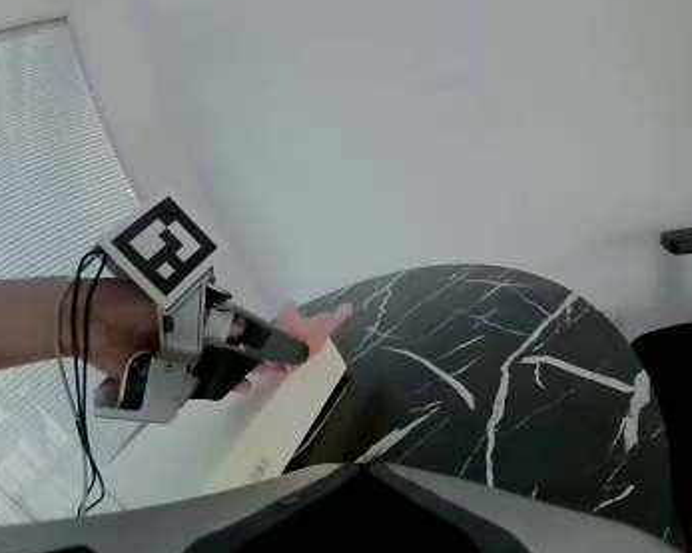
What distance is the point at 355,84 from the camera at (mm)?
758 millimetres.
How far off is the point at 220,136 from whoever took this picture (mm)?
1146 millimetres.
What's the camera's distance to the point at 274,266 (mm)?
1325 millimetres.
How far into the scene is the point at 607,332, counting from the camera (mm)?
217 millimetres.
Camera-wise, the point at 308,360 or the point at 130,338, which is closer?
The point at 130,338.
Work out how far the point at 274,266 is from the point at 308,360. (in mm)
1053 millimetres.
